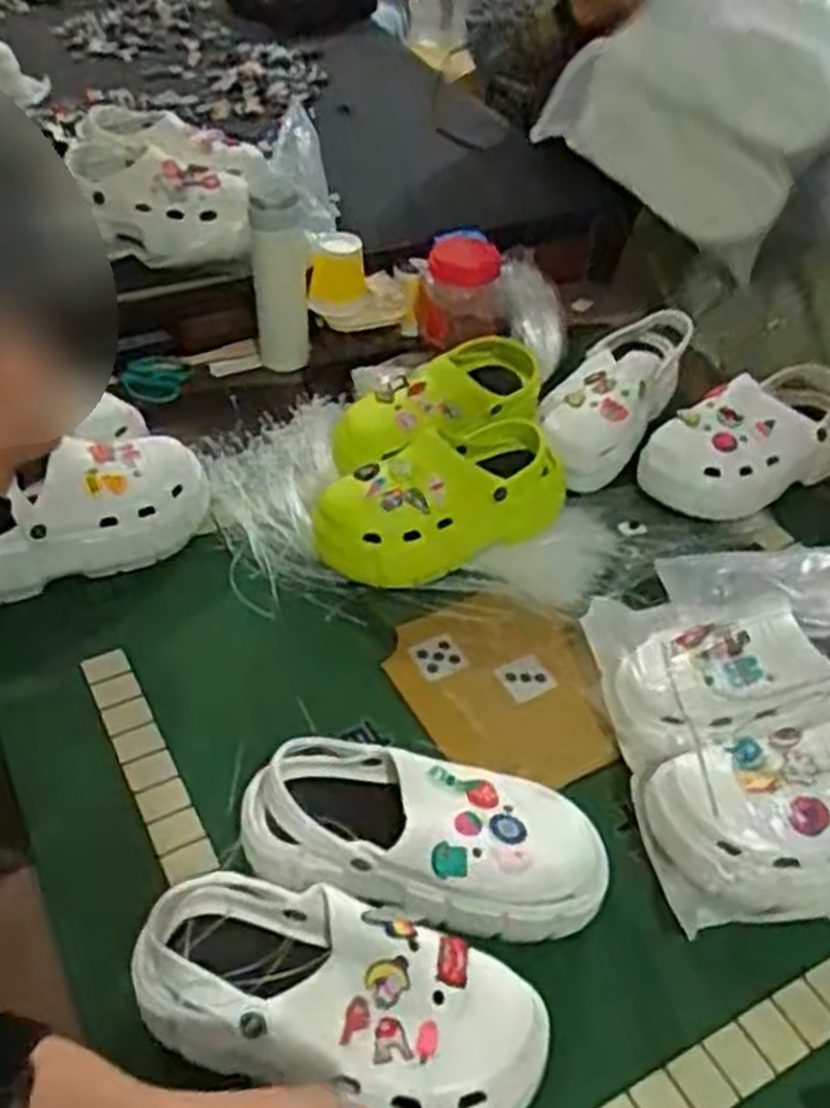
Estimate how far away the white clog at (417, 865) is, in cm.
69.6
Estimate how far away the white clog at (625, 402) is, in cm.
105.7
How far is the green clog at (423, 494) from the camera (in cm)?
93.3
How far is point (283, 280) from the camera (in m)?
1.15
